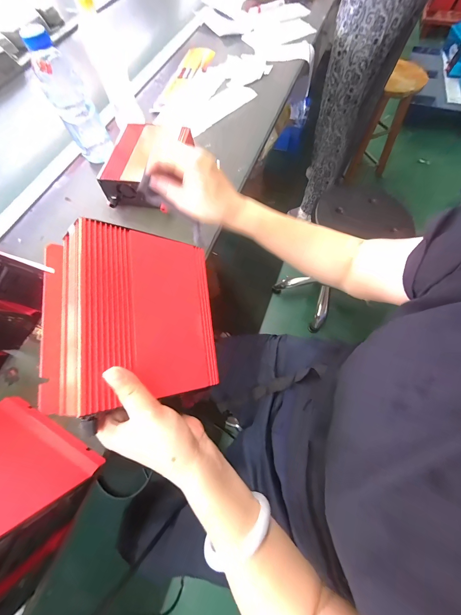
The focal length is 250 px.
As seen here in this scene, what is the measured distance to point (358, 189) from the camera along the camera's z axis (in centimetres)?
81.4

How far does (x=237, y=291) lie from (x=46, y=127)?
923 millimetres

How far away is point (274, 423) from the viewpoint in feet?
1.371

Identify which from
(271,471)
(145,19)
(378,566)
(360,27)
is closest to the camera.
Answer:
(378,566)

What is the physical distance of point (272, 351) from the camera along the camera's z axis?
1.676 ft

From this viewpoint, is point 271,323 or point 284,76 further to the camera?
point 271,323

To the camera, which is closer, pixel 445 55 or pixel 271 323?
pixel 271 323

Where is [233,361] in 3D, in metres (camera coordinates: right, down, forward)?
(0.008, 0.122, 0.570)

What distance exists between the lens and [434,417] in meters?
0.180

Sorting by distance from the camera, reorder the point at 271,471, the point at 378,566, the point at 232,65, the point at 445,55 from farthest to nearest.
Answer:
the point at 445,55, the point at 232,65, the point at 271,471, the point at 378,566

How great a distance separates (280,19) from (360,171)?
878 millimetres

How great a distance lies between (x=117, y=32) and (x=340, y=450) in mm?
2162

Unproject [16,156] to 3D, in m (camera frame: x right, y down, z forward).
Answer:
(-0.739, -0.525, 0.843)

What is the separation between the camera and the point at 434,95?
4.702 ft

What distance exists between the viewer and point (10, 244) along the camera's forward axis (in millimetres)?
472

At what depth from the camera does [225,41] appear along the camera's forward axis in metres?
0.733

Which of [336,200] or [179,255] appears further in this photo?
[336,200]

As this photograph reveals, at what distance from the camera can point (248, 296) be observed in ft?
4.013

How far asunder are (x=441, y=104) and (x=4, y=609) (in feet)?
7.919

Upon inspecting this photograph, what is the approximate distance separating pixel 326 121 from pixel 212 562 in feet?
4.218

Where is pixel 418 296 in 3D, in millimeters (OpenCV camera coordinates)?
(182, -11, 235)

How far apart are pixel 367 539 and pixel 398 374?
12.5 centimetres

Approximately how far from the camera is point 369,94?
3.175 ft
